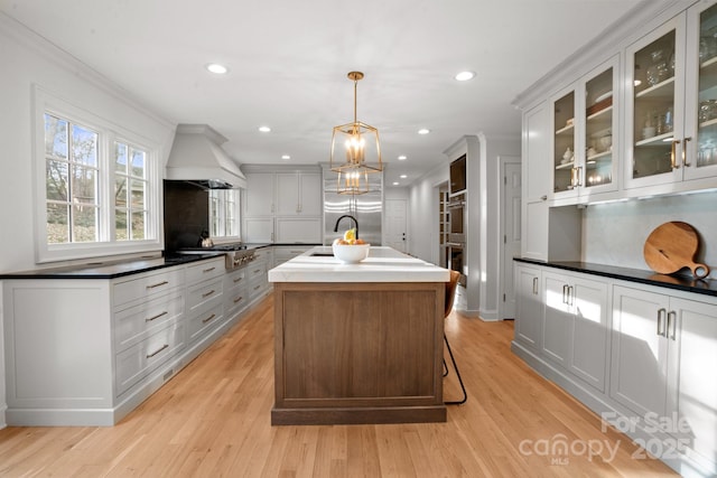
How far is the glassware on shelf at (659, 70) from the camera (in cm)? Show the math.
Edge pixels: (658, 49), (657, 83)
Real span ≈ 19.1 cm
Span in the image = √((658 − 657)² + (83 − 49)²) = 34 px
Focal length ≈ 350 px
Distance from the camera = focal length × real span / span in the image = 350 × 19.1 / 34 = 196.6 cm
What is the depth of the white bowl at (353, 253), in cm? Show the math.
Edge pixels: (333, 253), (368, 254)
Real span ≈ 24.1 cm
Span in the image = √((368 − 333)² + (254 − 253)²) = 35 px
Distance from the camera = focal length × real span / span in the image = 350 × 24.1 / 35 = 241.0 cm
